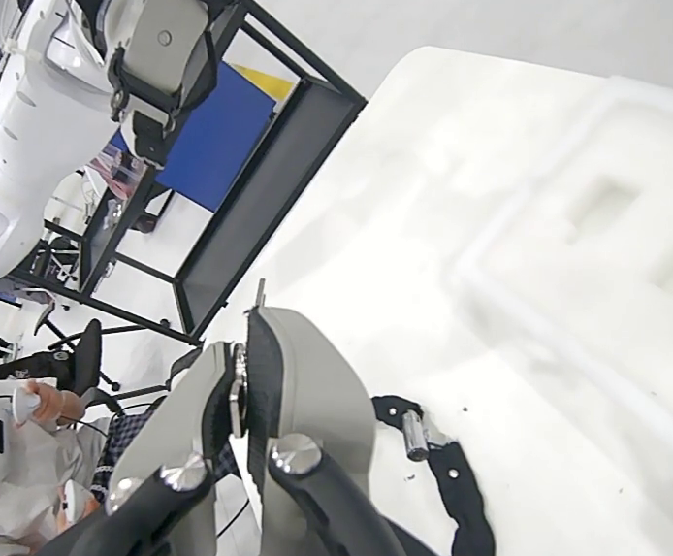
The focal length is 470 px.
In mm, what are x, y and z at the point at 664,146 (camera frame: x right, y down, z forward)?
(243, -98, 386)

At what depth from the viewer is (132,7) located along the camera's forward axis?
28.5cm

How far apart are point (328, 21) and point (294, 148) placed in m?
1.487

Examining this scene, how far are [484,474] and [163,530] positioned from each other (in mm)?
384

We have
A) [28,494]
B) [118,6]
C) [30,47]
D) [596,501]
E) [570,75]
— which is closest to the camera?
[118,6]

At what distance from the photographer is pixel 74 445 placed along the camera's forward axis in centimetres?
89.8

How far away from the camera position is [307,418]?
9.2cm

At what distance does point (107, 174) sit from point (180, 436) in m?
1.112

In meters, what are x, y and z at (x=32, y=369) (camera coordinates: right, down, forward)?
(-1.290, 0.367, 1.742)

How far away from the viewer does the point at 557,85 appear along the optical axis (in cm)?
51.8

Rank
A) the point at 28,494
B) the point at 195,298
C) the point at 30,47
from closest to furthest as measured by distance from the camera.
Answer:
1. the point at 30,47
2. the point at 28,494
3. the point at 195,298

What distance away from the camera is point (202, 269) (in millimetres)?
1408

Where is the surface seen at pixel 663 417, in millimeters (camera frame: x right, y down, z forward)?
(205, 87, 307)

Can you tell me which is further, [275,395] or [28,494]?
[28,494]

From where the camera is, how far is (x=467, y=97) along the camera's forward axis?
604 mm

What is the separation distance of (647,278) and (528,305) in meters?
0.082

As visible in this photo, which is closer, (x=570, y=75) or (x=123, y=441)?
(x=570, y=75)

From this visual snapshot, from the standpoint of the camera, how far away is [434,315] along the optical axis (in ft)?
1.661

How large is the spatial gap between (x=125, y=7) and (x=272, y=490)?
0.328 m

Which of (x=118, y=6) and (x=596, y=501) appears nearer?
(x=118, y=6)

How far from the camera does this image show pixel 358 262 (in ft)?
2.050

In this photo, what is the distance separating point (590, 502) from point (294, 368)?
1.118 ft

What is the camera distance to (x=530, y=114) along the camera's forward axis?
52.7 centimetres
